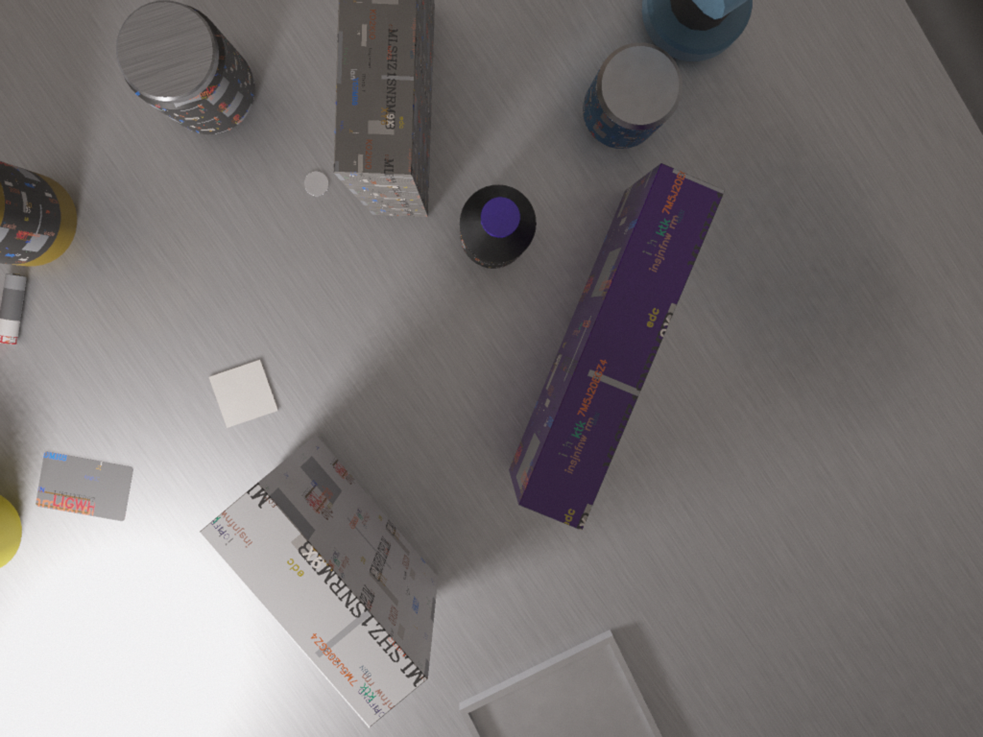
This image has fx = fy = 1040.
(1) how far away is the can located at column 632, row 95 from the camera in this shot
Solution: 88.1 centimeters.
(2) depth of the tile located at column 243, row 393
Solution: 99.3 centimeters.
(3) Compute the depth of the coin located at column 316, row 183 in camera coordinates.
Solution: 98.5 centimeters.
